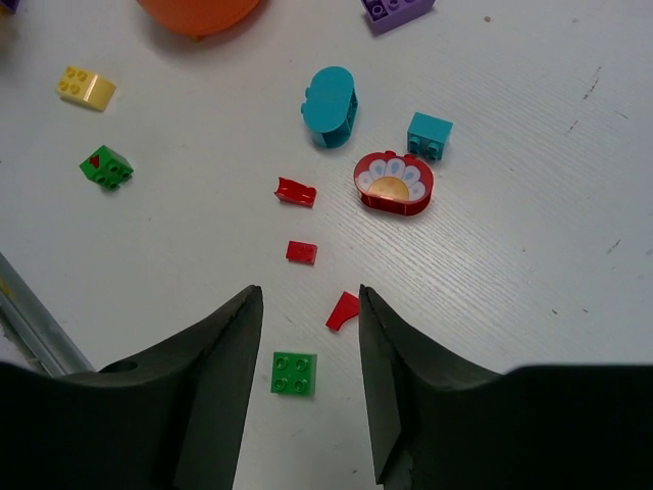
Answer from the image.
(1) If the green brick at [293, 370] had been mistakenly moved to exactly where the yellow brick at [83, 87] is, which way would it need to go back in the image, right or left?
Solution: right
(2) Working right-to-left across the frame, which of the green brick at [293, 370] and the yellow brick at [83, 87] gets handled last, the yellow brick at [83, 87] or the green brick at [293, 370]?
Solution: the yellow brick
